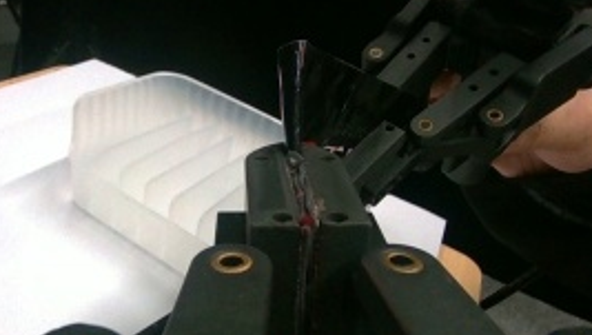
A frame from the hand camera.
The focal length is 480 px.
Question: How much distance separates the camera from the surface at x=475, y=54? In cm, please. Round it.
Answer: approximately 19 centimetres

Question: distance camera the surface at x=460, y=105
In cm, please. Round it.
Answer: approximately 17 centimetres

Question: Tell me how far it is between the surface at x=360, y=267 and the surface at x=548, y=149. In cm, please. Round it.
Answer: approximately 19 centimetres

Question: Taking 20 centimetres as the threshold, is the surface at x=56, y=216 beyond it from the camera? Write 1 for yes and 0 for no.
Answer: 1

